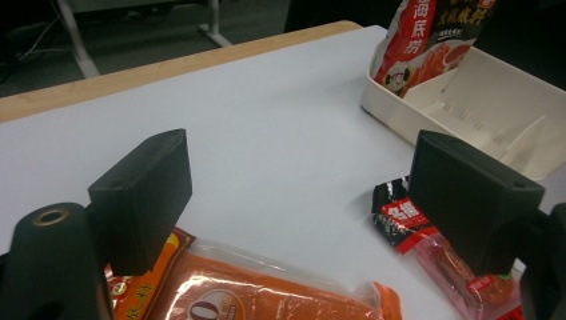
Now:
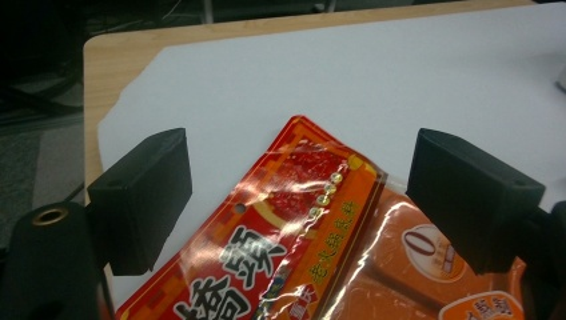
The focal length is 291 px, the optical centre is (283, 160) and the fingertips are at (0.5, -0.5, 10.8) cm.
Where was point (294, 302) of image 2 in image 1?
out of view
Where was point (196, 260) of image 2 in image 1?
out of view
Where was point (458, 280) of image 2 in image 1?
out of view
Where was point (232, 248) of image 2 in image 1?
out of view
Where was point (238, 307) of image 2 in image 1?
out of view
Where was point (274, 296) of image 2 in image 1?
out of view
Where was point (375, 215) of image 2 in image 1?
[167, 293]
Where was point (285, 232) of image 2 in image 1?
out of view
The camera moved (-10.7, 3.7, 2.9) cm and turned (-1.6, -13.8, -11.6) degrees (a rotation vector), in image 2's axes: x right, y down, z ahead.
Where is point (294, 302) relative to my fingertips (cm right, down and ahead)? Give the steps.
Same point in image 1: out of view, so can't triangulate
Depth by eye ≈ 15.3 cm
Right of the camera = (x - centre x) · depth / focal length = (294 - 283) · 15.3 / 291 = 0.6 cm
Down from the camera = (y - centre y) · depth / focal length = (302 - 160) · 15.3 / 291 = 7.5 cm
From the fingertips = (right, down, depth) - fingertips = (0.6, 7.5, 15.3) - (0.5, -0.5, 10.8) = (0.1, 8.0, 4.5) cm
Would the fingertips close on that exact spot? no
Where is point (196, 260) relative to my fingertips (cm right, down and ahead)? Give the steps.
Same point in image 1: out of view, so can't triangulate
Depth by eye ≈ 16.4 cm
Right of the camera = (x - centre x) · depth / focal length = (196 - 283) · 16.4 / 291 = -4.9 cm
Down from the camera = (y - centre y) · depth / focal length = (260 - 160) · 16.4 / 291 = 5.6 cm
From the fingertips = (right, down, depth) - fingertips = (-4.9, 5.6, 16.4) - (0.5, -0.5, 10.8) = (-5.4, 6.1, 5.6) cm
Would the fingertips close on that exact spot? no
